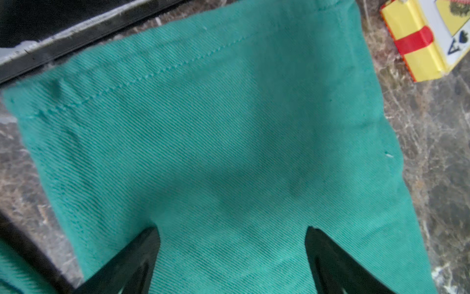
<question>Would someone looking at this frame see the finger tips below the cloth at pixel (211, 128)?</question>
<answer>yes</answer>
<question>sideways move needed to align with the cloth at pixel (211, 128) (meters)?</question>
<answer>left 0.013</answer>
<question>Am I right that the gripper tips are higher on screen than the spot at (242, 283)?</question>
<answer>yes</answer>
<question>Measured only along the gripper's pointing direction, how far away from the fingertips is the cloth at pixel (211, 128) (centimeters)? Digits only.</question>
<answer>3.4</answer>
